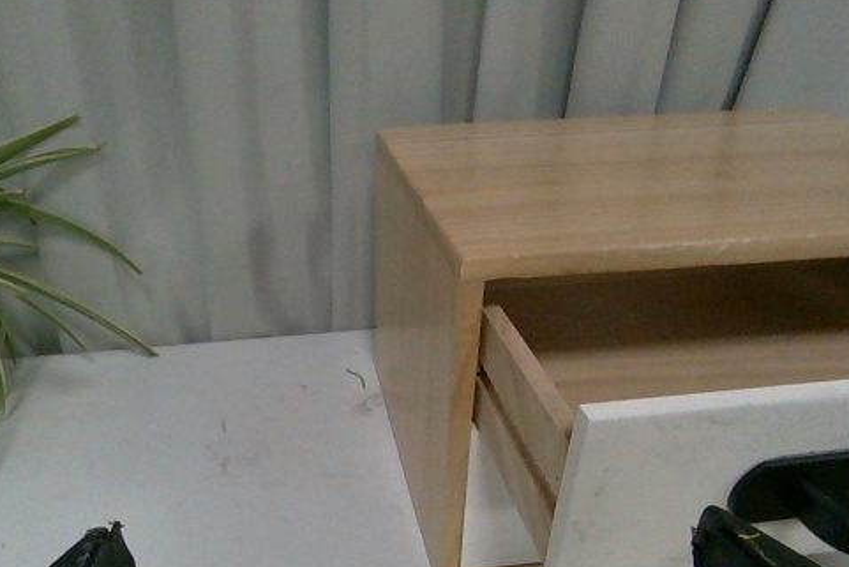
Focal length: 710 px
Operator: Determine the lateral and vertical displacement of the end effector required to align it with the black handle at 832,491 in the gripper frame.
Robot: Shift 6.7 inches right and 3.6 inches down.
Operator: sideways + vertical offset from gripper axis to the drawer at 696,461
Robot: It's 4.6 inches right and 3.1 inches down in the gripper's frame.
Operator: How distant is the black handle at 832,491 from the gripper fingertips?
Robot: My estimate: 8.8 inches.
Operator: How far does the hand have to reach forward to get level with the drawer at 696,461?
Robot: Roughly 4.4 inches ahead of the tips.
